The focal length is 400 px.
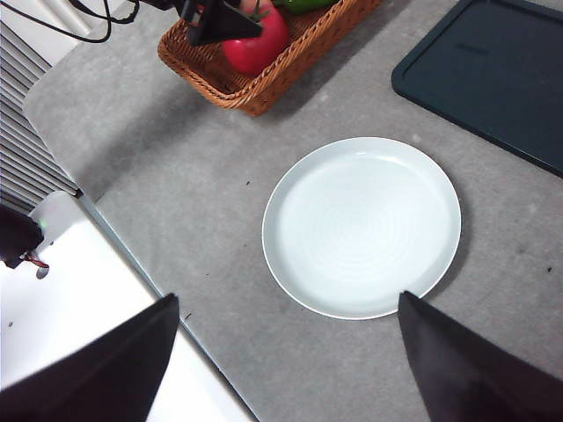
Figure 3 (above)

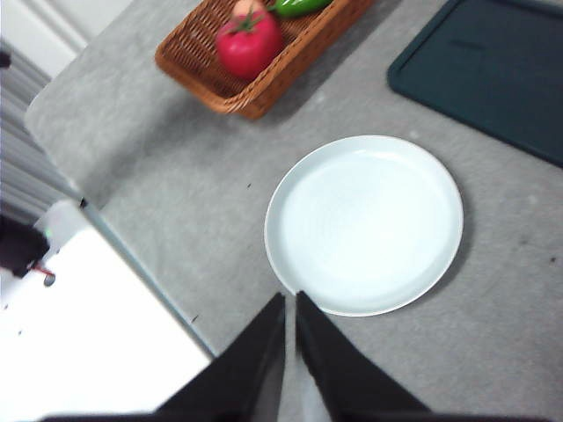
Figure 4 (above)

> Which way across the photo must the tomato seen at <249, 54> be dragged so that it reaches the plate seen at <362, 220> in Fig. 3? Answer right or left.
Right.
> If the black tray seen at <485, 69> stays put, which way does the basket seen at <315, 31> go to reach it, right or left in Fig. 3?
Right.
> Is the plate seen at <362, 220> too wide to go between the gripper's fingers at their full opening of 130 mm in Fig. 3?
Yes.
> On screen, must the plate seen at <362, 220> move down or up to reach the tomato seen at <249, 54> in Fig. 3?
Up.
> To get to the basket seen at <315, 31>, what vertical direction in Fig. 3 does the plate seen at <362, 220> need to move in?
Up.
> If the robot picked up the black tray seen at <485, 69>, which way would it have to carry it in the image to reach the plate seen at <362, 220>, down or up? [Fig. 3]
Down.
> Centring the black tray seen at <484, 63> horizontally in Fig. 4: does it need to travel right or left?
Left.
